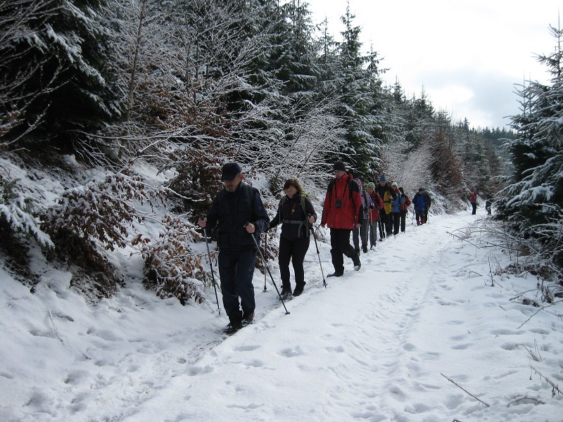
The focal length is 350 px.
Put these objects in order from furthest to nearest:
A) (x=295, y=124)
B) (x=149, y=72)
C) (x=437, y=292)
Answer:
(x=295, y=124) > (x=149, y=72) > (x=437, y=292)

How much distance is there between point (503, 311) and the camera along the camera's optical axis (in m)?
4.96

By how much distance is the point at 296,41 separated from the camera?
1683 cm

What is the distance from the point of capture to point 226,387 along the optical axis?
10.2 feet

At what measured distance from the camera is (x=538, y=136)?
9.41m

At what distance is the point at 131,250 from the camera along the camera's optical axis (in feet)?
19.7

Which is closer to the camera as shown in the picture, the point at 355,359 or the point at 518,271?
the point at 355,359

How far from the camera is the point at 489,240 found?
10.6m

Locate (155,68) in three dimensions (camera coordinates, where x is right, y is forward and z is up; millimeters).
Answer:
(-4008, 11078, 4521)

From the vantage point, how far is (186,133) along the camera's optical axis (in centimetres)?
775

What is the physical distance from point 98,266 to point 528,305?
6340 mm

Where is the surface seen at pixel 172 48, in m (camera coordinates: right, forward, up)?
(-3.27, 10.44, 4.85)

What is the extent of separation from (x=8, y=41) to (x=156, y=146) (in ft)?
9.83

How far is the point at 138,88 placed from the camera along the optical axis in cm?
933

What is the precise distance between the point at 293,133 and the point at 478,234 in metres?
7.77

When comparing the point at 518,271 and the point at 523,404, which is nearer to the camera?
the point at 523,404

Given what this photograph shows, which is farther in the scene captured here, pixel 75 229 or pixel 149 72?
pixel 149 72

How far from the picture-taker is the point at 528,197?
25.3ft

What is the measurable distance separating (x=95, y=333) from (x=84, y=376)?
2.57 feet

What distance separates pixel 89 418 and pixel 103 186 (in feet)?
9.46

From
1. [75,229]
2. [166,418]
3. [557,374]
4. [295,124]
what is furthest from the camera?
[295,124]

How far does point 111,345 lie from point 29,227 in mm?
1638

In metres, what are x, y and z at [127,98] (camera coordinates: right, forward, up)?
(-3.57, 8.08, 2.60)
